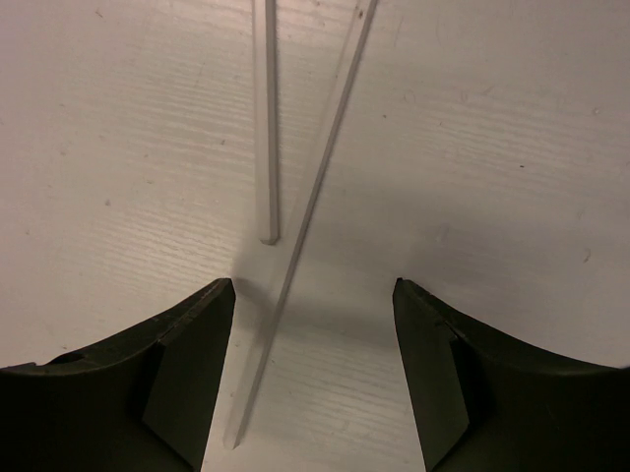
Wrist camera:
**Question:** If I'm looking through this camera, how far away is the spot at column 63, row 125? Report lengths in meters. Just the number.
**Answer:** 0.144

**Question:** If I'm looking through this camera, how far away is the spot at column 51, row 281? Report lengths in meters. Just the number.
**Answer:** 0.162

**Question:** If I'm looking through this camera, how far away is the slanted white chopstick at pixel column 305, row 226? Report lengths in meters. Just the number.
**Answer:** 0.146

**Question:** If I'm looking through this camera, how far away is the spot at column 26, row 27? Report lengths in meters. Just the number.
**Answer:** 0.136

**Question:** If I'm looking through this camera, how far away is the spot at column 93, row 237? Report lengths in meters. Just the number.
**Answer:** 0.155

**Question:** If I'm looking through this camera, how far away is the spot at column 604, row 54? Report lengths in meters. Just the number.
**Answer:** 0.122

